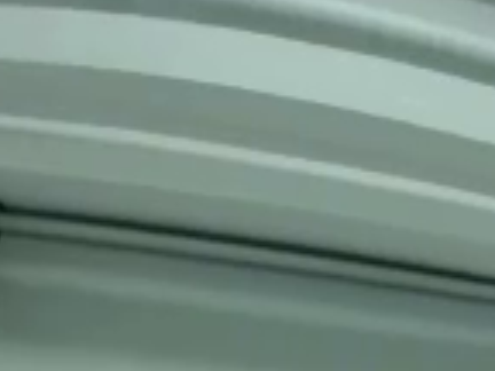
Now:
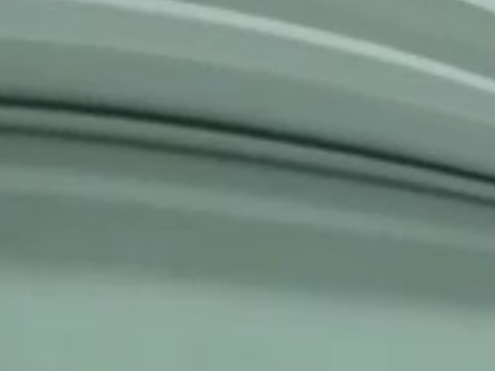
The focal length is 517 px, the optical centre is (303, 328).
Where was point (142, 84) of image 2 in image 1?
[242, 218]
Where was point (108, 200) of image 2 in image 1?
[212, 308]
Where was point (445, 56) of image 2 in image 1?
[486, 188]
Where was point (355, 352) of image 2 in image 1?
out of view
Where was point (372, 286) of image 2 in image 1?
out of view
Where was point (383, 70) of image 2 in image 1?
[433, 207]
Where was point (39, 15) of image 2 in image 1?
[163, 165]
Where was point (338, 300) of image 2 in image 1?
out of view
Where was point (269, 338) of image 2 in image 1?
out of view
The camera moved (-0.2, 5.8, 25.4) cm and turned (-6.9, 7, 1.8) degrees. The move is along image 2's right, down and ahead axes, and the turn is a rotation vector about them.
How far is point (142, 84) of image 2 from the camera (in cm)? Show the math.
Match in image 1: (242, 218)
Lens distortion: too large to triangulate
Depth: about 88.6 cm
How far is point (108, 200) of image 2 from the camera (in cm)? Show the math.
Match in image 1: (212, 308)
Lens distortion: too large to triangulate
Depth: about 94.9 cm
